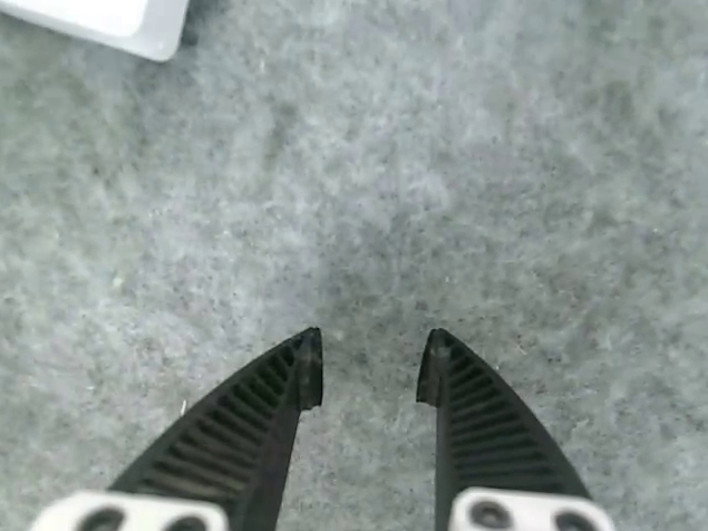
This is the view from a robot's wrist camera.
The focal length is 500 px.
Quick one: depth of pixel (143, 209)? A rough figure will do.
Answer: roughly 12 centimetres
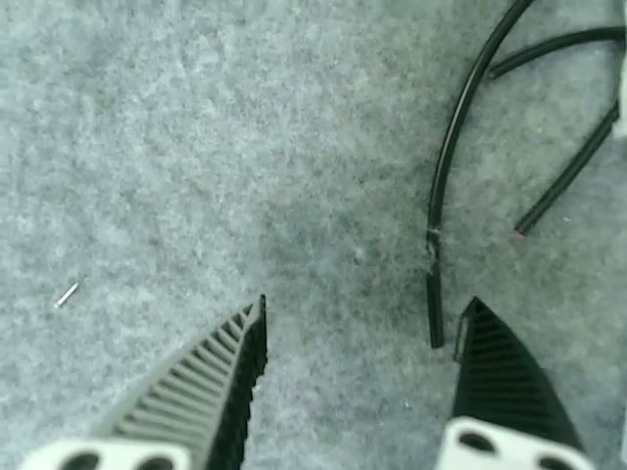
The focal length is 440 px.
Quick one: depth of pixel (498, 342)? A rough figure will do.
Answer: roughly 10 centimetres
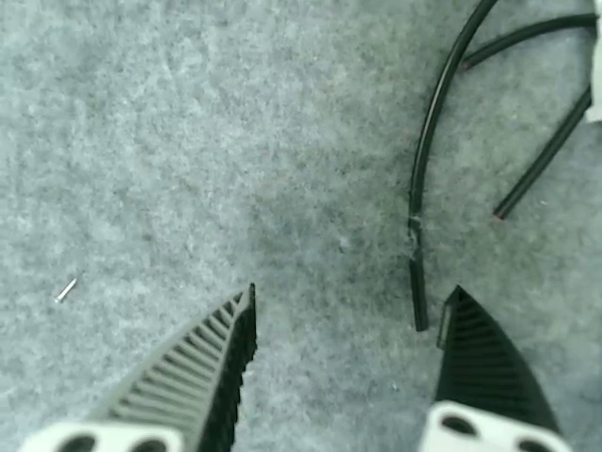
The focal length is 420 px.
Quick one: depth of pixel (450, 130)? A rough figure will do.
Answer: roughly 13 centimetres
